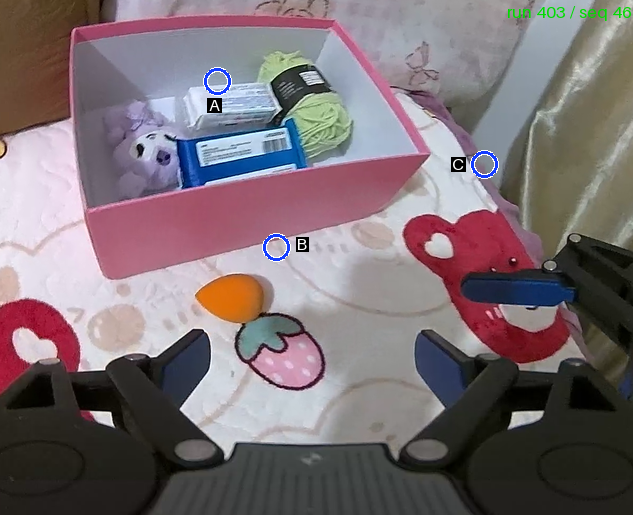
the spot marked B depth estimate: 14.1 inches
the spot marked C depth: 38.2 inches
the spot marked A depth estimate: 15.6 inches
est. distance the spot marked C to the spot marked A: 31.6 inches
